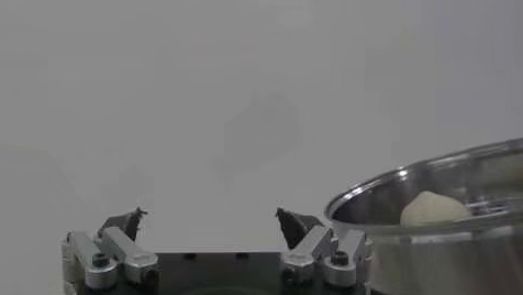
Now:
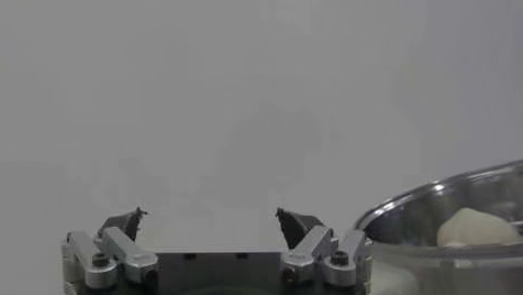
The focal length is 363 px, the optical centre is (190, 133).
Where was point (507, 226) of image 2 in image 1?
[462, 207]
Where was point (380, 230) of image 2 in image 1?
[349, 213]
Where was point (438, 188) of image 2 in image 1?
[402, 174]
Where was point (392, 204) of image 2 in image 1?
[360, 188]
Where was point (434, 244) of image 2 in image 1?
[396, 224]
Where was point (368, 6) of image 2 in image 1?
out of view
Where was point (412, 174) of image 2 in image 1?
[382, 161]
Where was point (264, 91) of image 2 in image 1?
[244, 81]
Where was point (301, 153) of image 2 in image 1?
[279, 141]
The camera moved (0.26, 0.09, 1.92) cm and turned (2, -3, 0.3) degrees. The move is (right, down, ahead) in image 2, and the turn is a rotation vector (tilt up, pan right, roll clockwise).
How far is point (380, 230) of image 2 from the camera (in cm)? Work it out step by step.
Match in image 1: (349, 213)
Lens distortion: small
Corrected for the turn = (349, 213) rotated by (-2, 3, -0.3) degrees = (374, 228)
Parallax in x = 374 - 380 = -6 px, too small to triangulate
Estimated depth ≈ 44.0 cm
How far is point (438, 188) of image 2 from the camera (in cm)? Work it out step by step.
Match in image 1: (402, 174)
Lens distortion: small
Corrected for the turn = (402, 174) rotated by (-2, 3, -0.3) degrees = (430, 187)
Parallax in x = 430 - 438 = -8 px, too small to triangulate
Estimated depth ≈ 47.9 cm
